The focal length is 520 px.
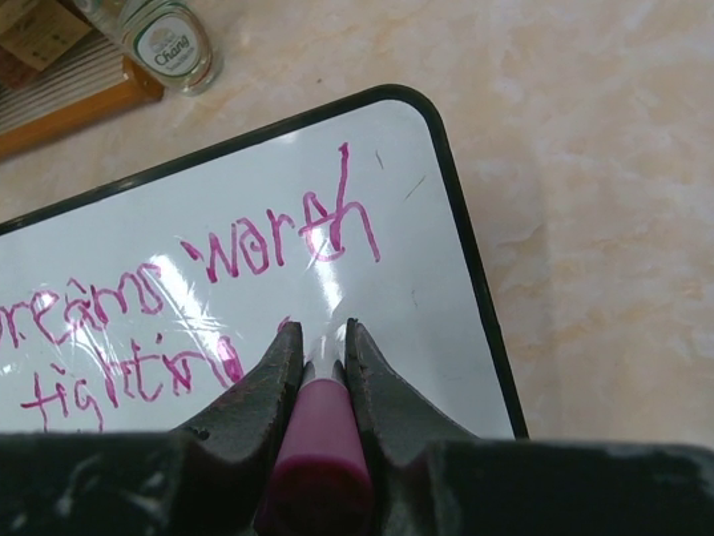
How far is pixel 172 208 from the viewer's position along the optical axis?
0.223 meters

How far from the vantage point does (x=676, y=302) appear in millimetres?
262

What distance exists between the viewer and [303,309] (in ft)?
0.732

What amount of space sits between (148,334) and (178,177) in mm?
78

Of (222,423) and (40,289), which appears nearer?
(222,423)

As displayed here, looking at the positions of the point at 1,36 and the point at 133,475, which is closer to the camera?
the point at 133,475

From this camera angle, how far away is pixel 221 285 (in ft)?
0.748

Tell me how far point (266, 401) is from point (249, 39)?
430 millimetres

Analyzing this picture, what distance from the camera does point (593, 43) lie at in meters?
0.324

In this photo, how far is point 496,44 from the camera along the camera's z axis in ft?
1.153

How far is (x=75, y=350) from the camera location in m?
0.254

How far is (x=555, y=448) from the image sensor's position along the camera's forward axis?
0.128 feet

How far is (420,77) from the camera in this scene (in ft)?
1.205

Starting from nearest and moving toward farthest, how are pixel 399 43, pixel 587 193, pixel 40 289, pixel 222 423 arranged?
pixel 222 423 → pixel 40 289 → pixel 587 193 → pixel 399 43

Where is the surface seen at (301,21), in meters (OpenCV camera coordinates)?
(-0.047, -0.207, 0.433)

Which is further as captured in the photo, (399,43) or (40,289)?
(399,43)

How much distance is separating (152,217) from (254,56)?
0.877 feet

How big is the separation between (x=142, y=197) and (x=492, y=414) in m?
0.176

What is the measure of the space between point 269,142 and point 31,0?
0.430 m

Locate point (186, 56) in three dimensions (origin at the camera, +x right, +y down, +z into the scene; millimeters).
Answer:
(-137, -170, 410)

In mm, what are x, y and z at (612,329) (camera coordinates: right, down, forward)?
(131, 31, 270)

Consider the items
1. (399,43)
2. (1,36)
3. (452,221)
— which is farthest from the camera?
(1,36)

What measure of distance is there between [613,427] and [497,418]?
0.077 metres
